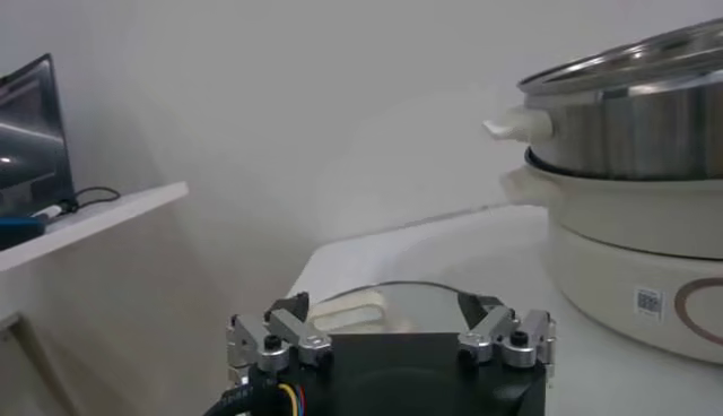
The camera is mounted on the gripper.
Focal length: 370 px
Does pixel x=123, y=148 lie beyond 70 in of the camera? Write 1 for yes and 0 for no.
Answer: 0
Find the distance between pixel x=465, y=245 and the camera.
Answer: It's about 56 cm away.
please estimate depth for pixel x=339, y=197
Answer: 72 cm.
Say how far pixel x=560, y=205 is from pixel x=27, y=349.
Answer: Roughly 135 cm in a straight line.
